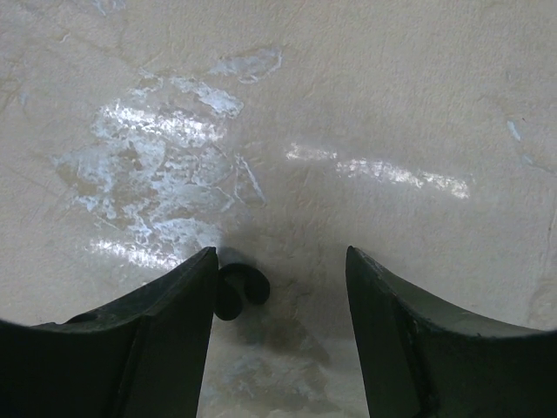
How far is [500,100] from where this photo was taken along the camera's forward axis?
0.145m

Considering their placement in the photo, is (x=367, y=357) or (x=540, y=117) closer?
(x=367, y=357)

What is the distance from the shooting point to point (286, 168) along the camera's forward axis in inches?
5.97

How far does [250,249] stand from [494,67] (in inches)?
5.17

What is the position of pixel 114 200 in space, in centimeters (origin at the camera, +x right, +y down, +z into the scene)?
(-7.9, -0.6, 15.7)

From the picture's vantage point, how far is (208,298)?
126 mm

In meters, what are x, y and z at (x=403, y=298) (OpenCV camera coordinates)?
(0.030, 0.022, 0.088)

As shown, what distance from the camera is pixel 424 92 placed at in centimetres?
14.6

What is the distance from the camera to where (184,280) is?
0.103 m

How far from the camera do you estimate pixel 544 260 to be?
0.149 meters

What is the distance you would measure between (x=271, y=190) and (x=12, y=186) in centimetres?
12.2

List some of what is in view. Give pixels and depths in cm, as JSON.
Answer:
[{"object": "desk", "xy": [392, 104], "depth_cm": 14.7}]

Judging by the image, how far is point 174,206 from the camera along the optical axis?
156 mm

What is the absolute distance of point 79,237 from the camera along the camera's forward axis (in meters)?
0.159

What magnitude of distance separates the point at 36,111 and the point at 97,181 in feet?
0.139

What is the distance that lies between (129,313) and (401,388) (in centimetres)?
6.5

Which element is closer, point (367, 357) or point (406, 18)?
point (367, 357)
